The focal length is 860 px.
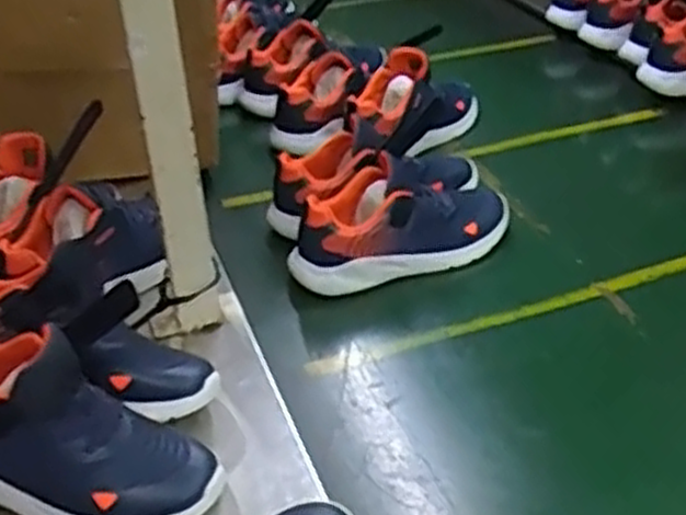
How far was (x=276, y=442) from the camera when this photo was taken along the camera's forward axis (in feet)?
2.421

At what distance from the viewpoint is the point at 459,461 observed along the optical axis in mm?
765

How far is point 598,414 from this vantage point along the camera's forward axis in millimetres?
808

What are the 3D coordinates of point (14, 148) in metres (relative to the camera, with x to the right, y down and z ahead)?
(-0.334, -0.112, 0.904)

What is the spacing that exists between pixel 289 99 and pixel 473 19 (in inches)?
32.66

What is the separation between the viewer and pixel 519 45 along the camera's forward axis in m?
1.580

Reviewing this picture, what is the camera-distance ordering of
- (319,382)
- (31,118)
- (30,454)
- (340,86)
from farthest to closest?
(340,86)
(31,118)
(319,382)
(30,454)

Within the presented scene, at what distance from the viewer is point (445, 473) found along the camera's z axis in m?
0.753

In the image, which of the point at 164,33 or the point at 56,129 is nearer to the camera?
the point at 164,33

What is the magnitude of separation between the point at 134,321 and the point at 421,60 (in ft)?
1.860

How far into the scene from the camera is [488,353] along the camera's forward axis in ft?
2.845

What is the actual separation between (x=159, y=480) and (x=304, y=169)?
443mm

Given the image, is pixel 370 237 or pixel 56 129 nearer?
pixel 370 237

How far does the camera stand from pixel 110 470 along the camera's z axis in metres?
0.655

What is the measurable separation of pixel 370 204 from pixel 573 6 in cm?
76.4

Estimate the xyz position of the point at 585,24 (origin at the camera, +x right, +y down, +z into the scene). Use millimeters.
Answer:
(422, -405, 1475)

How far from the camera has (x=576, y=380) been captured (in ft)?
2.744

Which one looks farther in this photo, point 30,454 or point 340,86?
point 340,86

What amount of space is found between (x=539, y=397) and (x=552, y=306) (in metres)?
0.139

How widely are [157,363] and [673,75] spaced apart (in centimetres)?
91.9

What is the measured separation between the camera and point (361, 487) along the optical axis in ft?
2.406

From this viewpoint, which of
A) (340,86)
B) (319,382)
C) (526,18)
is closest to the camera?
(319,382)

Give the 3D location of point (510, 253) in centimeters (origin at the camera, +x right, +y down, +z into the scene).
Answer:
(19.7, -0.4, 100.8)
